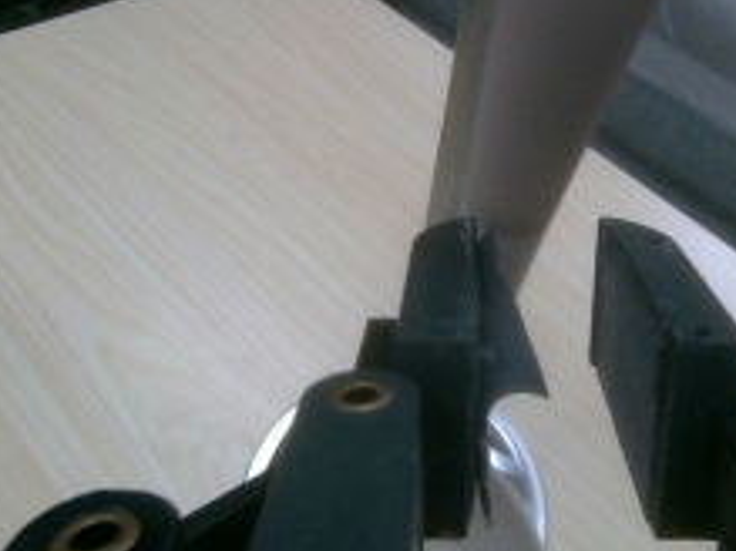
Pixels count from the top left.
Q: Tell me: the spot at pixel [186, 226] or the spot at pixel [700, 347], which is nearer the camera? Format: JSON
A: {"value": "spot at pixel [700, 347]"}
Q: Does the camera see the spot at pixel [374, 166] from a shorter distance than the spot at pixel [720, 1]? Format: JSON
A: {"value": true}
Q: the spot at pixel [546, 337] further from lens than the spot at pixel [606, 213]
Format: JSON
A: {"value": false}
